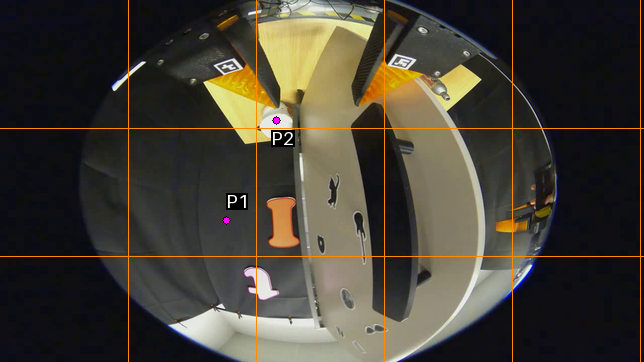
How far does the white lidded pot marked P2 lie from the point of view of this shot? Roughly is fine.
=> 56 centimeters
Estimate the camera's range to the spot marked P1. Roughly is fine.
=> 76 centimeters
